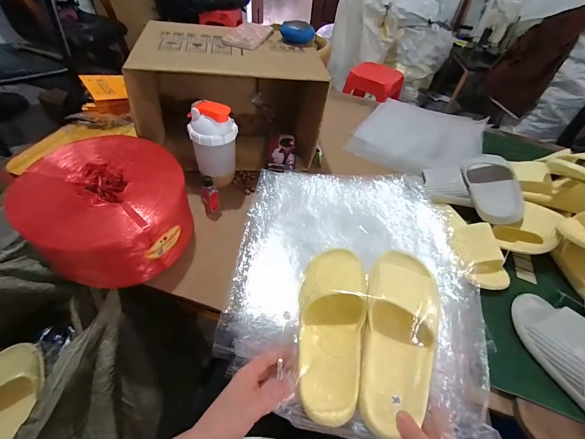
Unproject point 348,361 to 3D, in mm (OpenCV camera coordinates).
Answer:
(77, 195, 395)

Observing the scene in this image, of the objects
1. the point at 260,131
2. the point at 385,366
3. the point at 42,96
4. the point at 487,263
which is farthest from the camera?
the point at 42,96

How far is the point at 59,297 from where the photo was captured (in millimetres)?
696

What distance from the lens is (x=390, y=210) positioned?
645 millimetres

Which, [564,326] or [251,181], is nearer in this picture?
[564,326]

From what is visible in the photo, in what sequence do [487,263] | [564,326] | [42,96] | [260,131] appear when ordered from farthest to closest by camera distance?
[42,96] > [260,131] > [487,263] > [564,326]

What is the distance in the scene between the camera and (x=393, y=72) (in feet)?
7.011

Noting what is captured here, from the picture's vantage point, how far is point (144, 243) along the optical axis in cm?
45.9

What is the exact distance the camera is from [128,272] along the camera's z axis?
48.0 cm

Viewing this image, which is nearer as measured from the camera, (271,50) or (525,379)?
(525,379)

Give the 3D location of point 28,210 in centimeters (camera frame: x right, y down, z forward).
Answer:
(-43.0, -1.5, 47.0)

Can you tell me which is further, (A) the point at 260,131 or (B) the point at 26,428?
(A) the point at 260,131

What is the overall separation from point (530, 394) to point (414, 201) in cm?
39.7

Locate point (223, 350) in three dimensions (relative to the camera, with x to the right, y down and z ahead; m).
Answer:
(-0.107, 0.204, 0.450)

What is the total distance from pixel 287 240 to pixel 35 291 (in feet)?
1.911

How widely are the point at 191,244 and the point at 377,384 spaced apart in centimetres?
40.8

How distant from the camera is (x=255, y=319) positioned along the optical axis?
0.469m

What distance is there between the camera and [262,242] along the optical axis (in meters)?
0.554

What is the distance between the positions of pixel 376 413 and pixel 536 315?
0.361 metres

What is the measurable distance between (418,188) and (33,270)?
91.2 centimetres

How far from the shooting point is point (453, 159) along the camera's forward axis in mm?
857

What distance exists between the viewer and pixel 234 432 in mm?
328

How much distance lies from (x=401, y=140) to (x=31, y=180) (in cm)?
92.1
